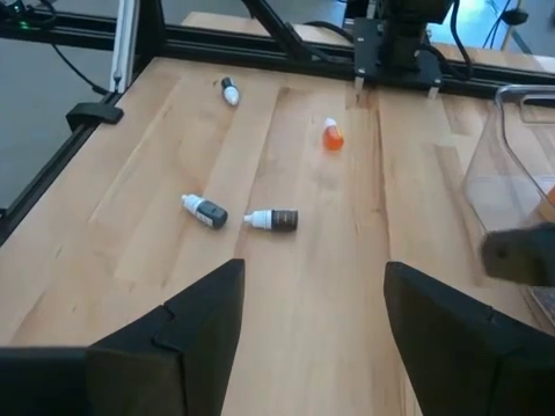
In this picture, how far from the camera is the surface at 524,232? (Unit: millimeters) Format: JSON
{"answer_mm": 140}
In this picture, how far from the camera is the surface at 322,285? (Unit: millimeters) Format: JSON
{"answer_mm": 311}
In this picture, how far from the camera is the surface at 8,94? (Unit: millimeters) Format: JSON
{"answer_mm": 1869}
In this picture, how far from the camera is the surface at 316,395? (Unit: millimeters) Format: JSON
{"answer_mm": 252}
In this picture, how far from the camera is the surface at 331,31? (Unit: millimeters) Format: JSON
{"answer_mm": 662}
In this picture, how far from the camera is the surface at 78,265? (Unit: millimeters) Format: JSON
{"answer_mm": 313}
